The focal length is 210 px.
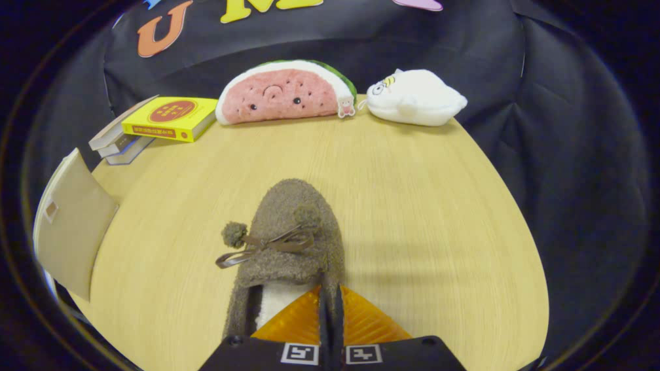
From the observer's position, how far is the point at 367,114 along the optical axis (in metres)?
0.47

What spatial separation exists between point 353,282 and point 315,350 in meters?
0.13

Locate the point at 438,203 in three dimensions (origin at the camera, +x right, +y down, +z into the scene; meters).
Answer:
(0.144, 0.027, 0.254)

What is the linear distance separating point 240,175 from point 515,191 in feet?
2.72

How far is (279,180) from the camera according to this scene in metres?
0.29

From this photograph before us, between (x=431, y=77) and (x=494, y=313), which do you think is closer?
(x=494, y=313)

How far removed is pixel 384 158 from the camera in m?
0.33

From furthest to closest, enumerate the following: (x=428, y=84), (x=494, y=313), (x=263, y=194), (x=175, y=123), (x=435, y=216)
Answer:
(x=175, y=123) → (x=428, y=84) → (x=263, y=194) → (x=435, y=216) → (x=494, y=313)

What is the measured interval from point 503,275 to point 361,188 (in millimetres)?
232

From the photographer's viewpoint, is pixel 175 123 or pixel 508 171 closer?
pixel 175 123

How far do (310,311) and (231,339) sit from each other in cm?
5.5

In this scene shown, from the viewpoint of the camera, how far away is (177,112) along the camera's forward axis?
1.361 feet

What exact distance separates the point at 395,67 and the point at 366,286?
70.9 cm

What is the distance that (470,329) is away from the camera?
12.1 cm

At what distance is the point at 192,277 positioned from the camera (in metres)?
0.18

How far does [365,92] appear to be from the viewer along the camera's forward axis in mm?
655

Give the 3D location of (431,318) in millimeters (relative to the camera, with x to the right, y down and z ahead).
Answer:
(95, 142, 142)

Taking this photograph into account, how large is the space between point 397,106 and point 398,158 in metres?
0.13

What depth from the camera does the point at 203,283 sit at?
17.2 cm

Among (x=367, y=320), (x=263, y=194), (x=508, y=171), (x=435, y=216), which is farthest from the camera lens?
(x=508, y=171)

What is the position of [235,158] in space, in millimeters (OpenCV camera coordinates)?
(-166, -57, 342)

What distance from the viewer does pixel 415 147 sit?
358 mm
